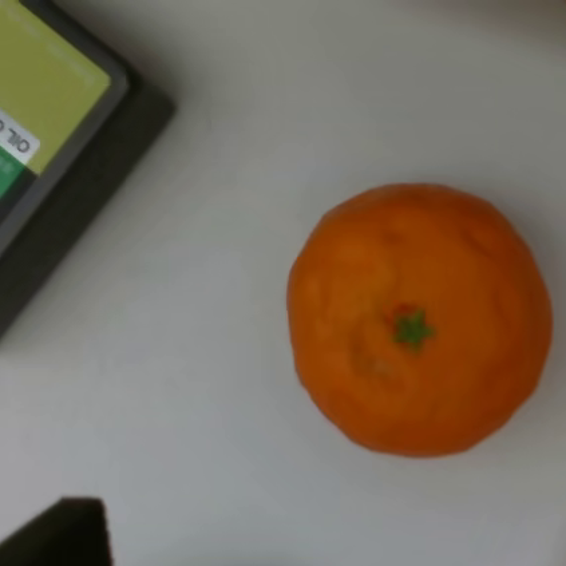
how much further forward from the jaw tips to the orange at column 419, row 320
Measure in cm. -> 7.8
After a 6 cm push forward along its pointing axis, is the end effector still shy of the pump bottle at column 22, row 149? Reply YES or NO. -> YES
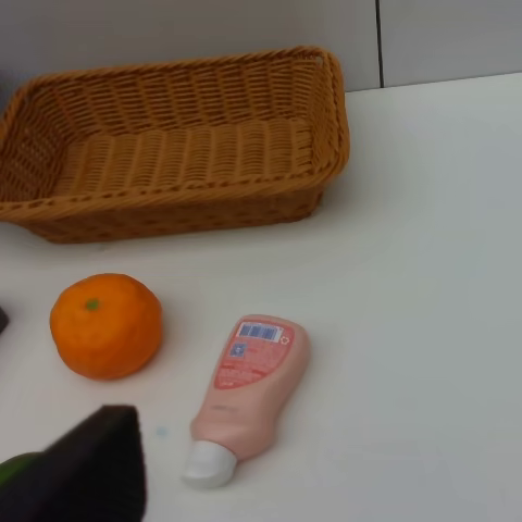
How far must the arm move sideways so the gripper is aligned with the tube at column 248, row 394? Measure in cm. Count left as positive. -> 6.1
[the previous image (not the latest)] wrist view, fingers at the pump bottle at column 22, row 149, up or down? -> up
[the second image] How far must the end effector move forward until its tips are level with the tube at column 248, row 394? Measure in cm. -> 22.5
